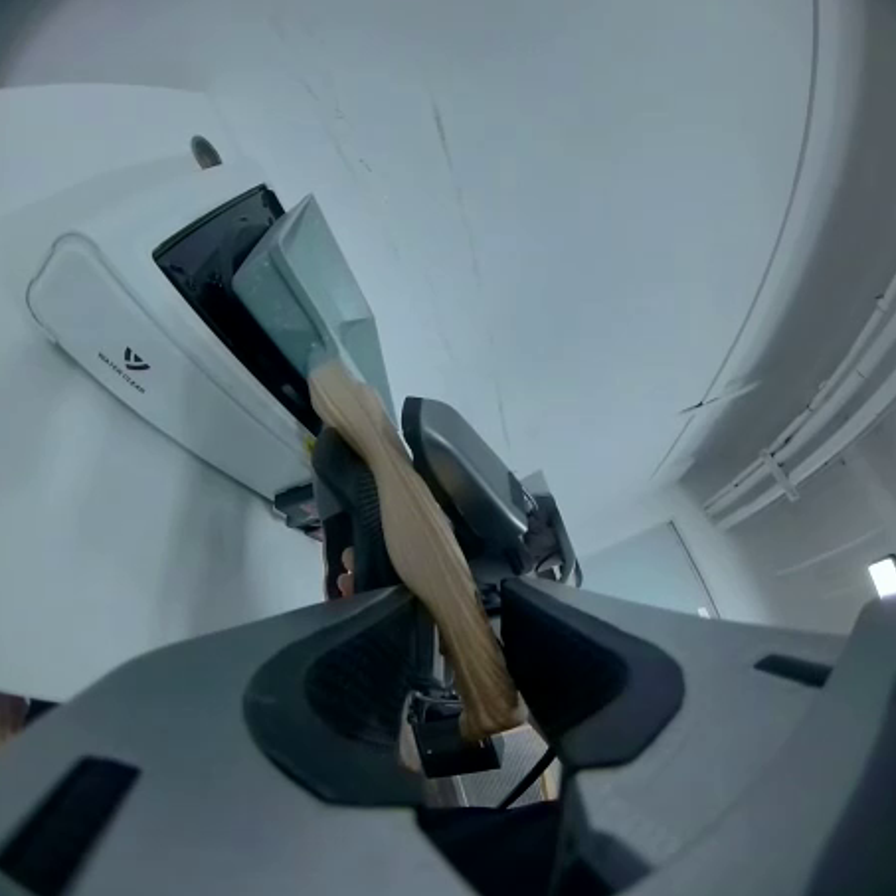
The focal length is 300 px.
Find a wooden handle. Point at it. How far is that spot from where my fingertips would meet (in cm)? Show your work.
Where the fingertips would meet: pixel (474, 576), depth ≈ 11.0 cm
Wooden handle: pixel (428, 558), depth ≈ 9.1 cm
Ahead = object depth - fingertip depth = 9.1 - 11.0 = -1.9 cm
Right of the fingertips ≈ -1.6 cm
Down from the fingertips ≈ -1.6 cm
Straight-line distance = √(ahead² + right² + down²) = √((-1.9)² + (-1.6)² + (-1.6)²) = 3.0 cm
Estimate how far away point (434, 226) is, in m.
0.49
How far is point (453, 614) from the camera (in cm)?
8.6
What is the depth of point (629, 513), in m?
2.26
